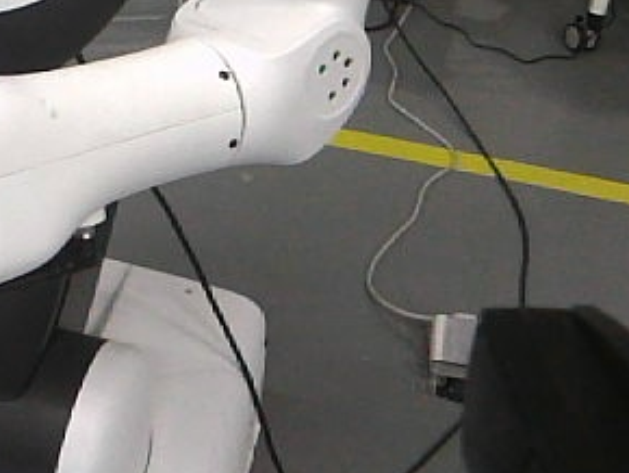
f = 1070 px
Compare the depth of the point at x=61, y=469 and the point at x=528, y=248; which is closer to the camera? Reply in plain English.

Looking at the point at x=61, y=469 and the point at x=528, y=248, what sits nearer the lens is the point at x=61, y=469.

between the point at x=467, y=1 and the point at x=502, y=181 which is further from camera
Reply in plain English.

Given the point at x=467, y=1 and the point at x=502, y=181, the farther one from the lens is the point at x=467, y=1.

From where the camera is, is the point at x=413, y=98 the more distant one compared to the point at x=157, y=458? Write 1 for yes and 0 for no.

1

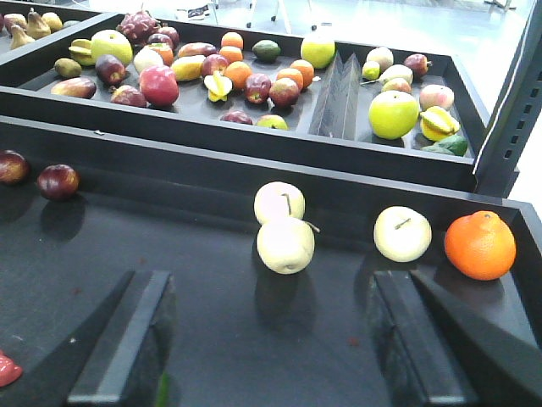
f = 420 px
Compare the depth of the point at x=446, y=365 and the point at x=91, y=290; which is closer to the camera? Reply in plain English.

Looking at the point at x=446, y=365 and the point at x=91, y=290, what sits nearer the lens is the point at x=446, y=365.

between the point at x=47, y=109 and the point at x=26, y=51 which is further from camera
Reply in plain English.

Given the point at x=47, y=109 and the point at x=26, y=51, the farther one from the lens is the point at x=26, y=51.

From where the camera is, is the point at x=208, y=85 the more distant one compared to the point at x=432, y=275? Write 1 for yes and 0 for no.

1

